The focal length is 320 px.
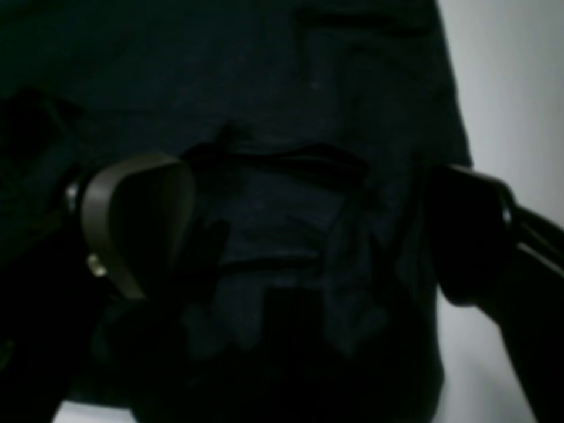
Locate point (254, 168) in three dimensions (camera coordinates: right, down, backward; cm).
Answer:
(-1.9, -3.1, -23.3)

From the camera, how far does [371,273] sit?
227 mm

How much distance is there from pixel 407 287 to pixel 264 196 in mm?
123

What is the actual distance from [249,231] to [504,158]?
0.783 ft

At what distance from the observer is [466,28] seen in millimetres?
315

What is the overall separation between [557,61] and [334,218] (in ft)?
1.04

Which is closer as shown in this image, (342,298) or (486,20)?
(342,298)

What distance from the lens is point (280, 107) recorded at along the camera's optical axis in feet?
0.82

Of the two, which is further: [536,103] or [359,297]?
[536,103]

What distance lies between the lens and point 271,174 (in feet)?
0.77

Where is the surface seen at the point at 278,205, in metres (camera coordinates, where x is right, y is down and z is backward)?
(-0.002, -0.004, -0.230)

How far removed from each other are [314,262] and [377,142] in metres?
0.11

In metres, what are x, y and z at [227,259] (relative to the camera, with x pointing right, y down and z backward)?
(-0.035, 0.031, -0.211)

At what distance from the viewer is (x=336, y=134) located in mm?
252

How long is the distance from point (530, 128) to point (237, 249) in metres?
0.30

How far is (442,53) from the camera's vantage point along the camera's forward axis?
29.9cm

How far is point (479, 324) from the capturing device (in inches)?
9.36

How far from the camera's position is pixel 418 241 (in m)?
0.24

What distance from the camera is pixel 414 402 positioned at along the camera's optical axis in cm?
21.2

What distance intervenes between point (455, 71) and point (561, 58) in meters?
0.14
